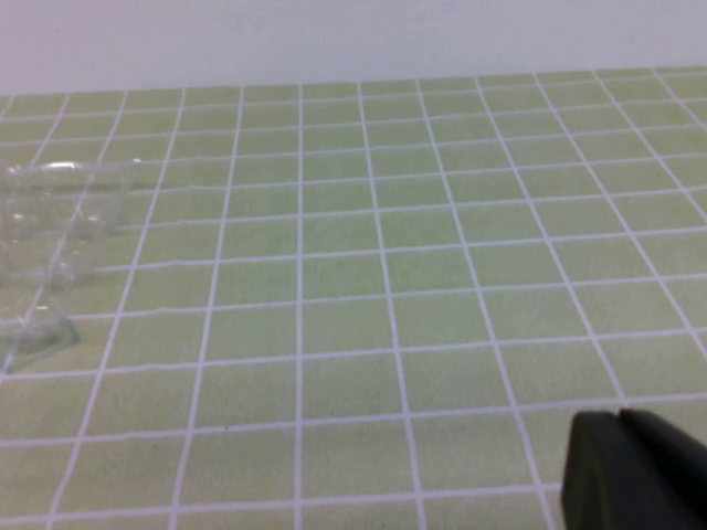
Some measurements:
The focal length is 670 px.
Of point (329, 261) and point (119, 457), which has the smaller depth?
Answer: Point (119, 457).
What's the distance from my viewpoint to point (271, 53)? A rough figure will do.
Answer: 54 cm.
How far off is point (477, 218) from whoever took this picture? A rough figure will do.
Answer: 42 cm.
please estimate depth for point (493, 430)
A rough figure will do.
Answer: 30 cm.
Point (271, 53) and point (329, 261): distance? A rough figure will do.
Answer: 23 cm.
